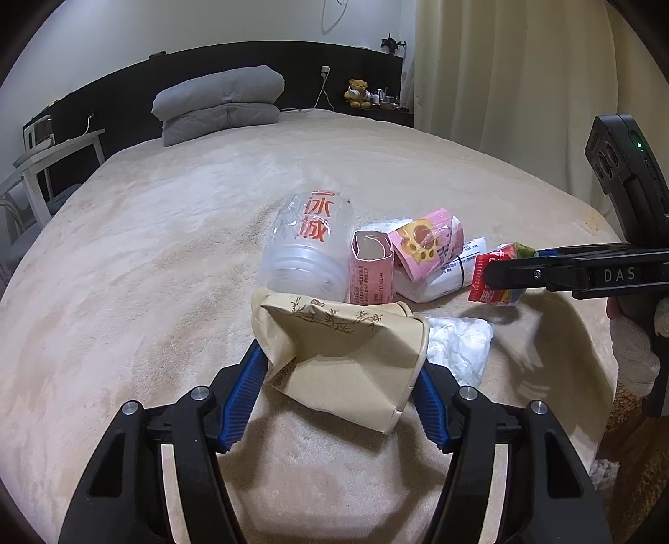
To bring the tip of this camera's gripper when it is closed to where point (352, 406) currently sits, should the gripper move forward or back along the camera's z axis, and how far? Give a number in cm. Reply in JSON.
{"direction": "back", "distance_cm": 2.8}

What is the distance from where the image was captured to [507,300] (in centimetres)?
16.4

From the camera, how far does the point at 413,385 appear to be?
0.301 ft

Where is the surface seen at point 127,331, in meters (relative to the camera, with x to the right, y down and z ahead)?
(-0.162, 0.041, 0.149)

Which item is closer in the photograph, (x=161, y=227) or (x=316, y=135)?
(x=161, y=227)

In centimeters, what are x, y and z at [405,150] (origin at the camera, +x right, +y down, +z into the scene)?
(18.5, -34.3, 60.9)

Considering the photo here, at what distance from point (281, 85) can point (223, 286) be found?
133.5cm

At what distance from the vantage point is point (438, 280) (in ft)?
0.586

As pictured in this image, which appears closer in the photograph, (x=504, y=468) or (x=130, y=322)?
(x=504, y=468)

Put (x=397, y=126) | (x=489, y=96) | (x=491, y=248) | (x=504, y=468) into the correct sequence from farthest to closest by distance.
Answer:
(x=489, y=96), (x=397, y=126), (x=491, y=248), (x=504, y=468)

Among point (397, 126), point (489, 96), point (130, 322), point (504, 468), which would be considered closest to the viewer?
point (504, 468)

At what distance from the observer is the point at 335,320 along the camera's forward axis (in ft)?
0.340

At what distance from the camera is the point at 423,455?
0.363ft

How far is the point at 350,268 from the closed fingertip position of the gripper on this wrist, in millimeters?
50

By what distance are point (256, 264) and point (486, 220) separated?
30.9cm

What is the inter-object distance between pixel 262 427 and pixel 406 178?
0.424 meters

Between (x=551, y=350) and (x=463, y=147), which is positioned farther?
(x=463, y=147)

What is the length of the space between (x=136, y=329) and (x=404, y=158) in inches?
23.03

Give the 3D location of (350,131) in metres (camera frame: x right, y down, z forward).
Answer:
(0.050, -0.517, 0.801)

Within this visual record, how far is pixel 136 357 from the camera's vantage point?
13.4cm

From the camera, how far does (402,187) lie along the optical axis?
374 millimetres

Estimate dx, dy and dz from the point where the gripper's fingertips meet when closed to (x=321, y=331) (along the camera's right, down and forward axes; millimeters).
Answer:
(-6, -12, -21)

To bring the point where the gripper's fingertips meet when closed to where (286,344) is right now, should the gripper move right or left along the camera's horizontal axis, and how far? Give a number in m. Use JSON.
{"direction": "left", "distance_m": 0.023}

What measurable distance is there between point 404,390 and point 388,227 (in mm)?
141

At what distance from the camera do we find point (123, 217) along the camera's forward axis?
0.318 m

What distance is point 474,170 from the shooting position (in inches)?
20.62

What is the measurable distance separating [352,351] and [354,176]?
13.94 inches
